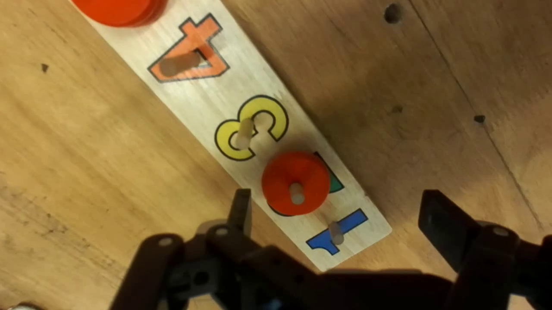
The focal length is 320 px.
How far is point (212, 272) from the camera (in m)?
0.114
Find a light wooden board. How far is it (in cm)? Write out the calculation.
Position in the image: (207, 100)
Edge pixels: (201, 143), (276, 74)
Size in pixels = √((276 - 201)² + (143 - 74)²) = 102 px
Actual size ≈ 5.7 cm
Distance = focal length × actual size / size in pixels = 320 × 5.7 / 102 = 17.9 cm
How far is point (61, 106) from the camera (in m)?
0.171
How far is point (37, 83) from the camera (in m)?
0.166
